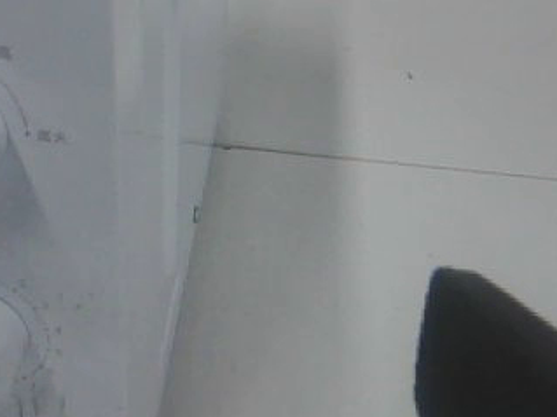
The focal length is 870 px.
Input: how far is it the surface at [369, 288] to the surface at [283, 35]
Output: I get 10.5 inches.
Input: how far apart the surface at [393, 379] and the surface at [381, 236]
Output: Best guess: 3.8 inches.
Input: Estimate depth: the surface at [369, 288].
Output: Estimated at 17.9 inches.
